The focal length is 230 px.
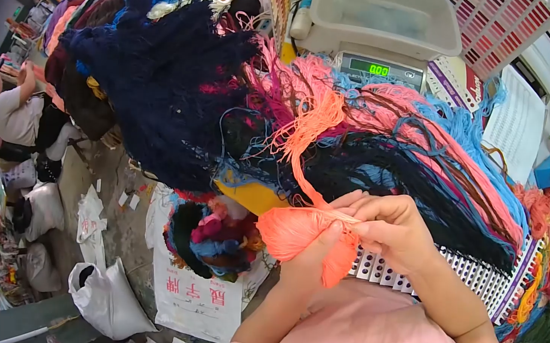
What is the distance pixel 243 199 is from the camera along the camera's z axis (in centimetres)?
45.7

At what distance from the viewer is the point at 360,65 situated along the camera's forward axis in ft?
1.311

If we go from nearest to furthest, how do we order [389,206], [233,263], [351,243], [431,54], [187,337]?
[389,206], [351,243], [431,54], [233,263], [187,337]

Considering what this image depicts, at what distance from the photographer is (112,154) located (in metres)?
1.222

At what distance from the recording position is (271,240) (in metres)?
0.231

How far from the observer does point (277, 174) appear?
1.383 feet

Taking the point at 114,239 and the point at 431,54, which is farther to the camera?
the point at 114,239

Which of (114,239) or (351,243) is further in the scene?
(114,239)

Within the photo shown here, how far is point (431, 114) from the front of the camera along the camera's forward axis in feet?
1.191

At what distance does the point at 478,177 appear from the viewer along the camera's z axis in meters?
0.306

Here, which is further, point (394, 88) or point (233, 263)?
point (233, 263)

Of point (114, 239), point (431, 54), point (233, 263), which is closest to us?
point (431, 54)

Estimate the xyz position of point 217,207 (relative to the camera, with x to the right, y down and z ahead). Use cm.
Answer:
(-26.3, 16.2, 102.7)

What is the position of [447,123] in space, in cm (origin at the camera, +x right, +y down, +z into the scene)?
(33.4, -10.0, 35.7)

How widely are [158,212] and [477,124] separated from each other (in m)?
1.344

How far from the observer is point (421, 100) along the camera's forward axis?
0.362 metres

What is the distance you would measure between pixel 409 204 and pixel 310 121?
9.07 inches

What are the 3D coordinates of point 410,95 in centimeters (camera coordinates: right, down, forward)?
(24.8, -14.8, 36.5)

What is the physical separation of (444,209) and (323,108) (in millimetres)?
278

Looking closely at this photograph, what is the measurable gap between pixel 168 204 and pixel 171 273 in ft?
1.201

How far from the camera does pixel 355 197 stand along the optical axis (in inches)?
8.92

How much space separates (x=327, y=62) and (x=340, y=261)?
14.63 inches

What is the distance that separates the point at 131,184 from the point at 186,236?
64.1 centimetres
